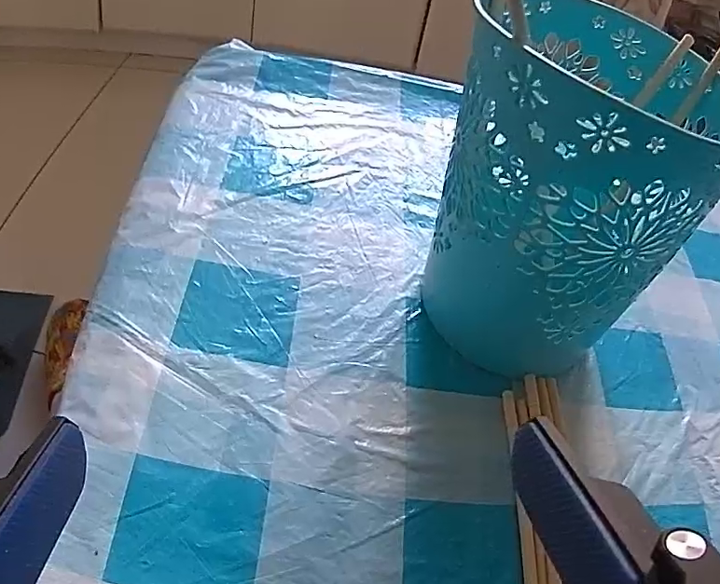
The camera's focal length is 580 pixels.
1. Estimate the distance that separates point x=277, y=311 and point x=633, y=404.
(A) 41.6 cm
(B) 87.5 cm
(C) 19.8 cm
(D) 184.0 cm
(C) 19.8 cm
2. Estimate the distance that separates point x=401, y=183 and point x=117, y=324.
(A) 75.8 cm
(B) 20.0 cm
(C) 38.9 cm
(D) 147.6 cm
(B) 20.0 cm
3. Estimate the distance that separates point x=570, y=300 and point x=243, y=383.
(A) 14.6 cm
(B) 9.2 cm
(A) 14.6 cm
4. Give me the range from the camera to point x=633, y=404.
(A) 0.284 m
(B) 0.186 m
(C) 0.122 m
(A) 0.284 m
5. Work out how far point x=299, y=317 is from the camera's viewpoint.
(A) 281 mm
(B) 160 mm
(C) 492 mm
(A) 281 mm
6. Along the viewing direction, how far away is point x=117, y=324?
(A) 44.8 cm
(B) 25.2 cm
(B) 25.2 cm
